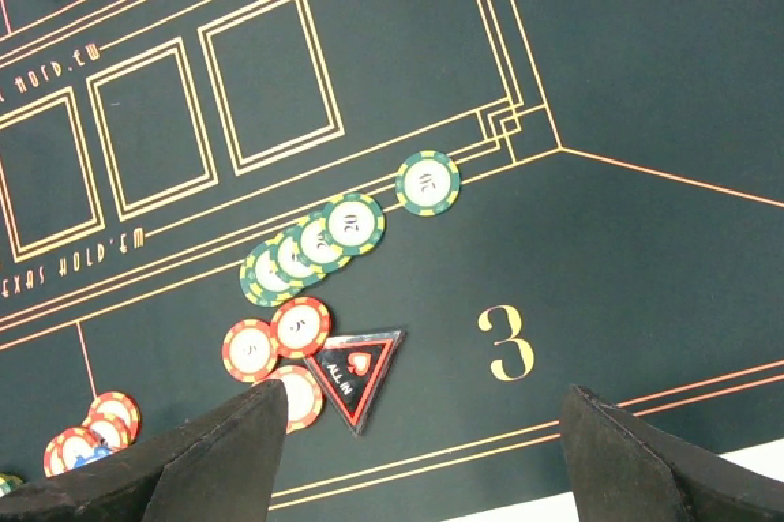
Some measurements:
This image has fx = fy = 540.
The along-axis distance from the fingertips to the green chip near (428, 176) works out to 19.6 centimeters.
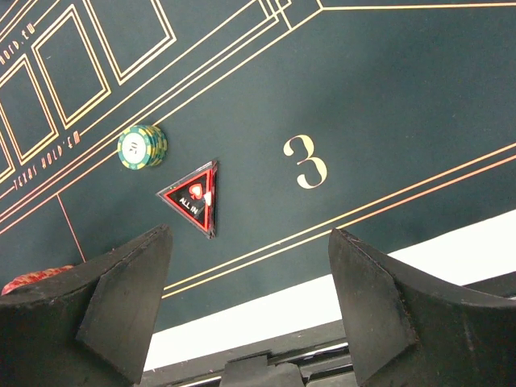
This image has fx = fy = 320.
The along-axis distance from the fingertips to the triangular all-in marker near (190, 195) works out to 10.5 centimeters.
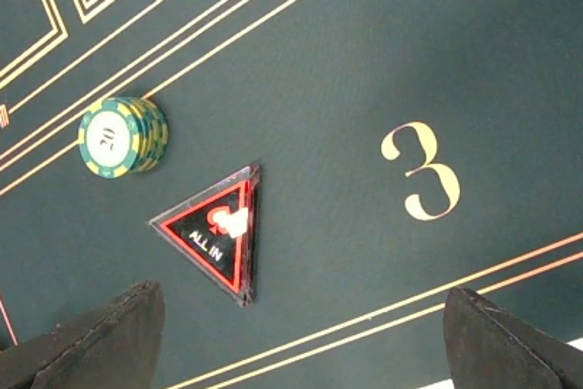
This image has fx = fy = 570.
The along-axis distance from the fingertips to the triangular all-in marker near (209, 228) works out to 10.3 centimeters.
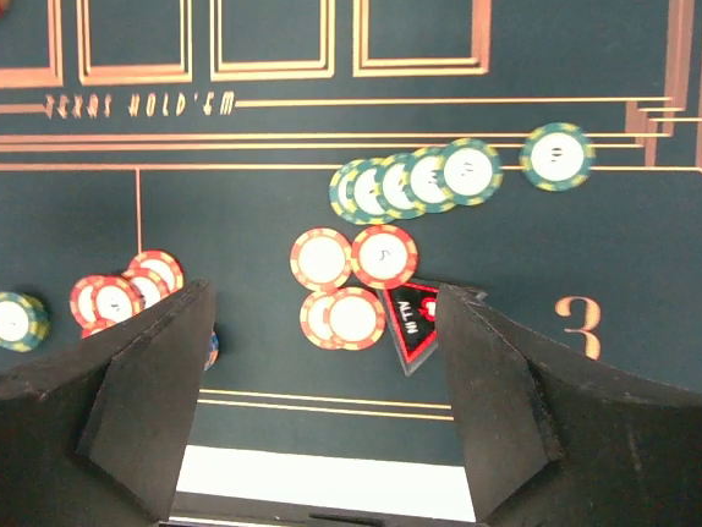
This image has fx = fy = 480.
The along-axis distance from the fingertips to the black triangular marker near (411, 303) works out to 7.5 centimeters.
